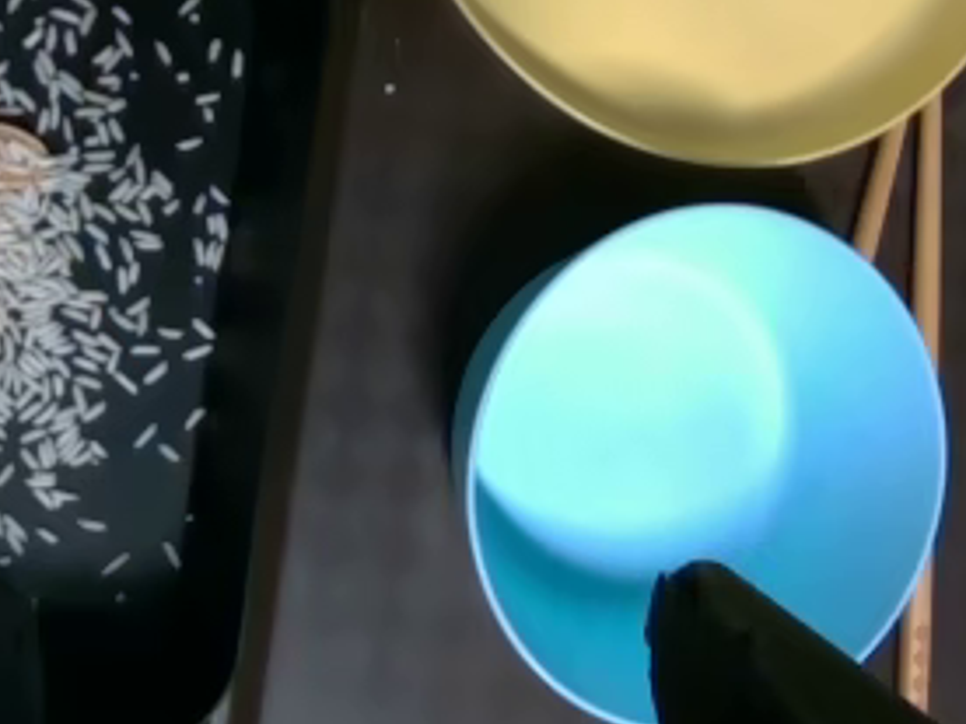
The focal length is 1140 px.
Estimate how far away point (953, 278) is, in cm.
32.1
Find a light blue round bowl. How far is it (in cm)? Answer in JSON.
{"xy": [698, 417], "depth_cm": 30.2}
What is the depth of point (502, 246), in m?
0.290
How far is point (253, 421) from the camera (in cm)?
25.8
